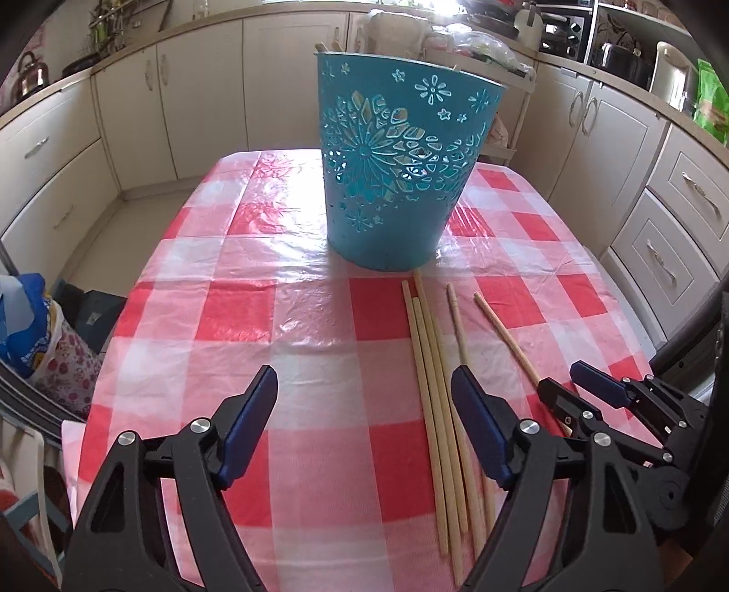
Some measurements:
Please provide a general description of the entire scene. The photo shows a kitchen with pale cabinets, in which a table covered by a glossy red-and-white checked cloth holds a teal bucket with floral cut-outs and several thin, light-coloured sticks. Dark gripper fingers extend into the view from the lower part of the frame. Various kitchen items rest on the counters and shelves in the background.
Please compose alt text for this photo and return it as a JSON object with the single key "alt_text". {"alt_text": "Robot gripper fingers above a red-and-white checked table holding thin wooden-looking sticks and a teal bucket with floral cut-outs, in a kitchen with pale cabinets."}
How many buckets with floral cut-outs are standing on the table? One bucket
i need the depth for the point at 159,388 approximately 13.6 centimetres
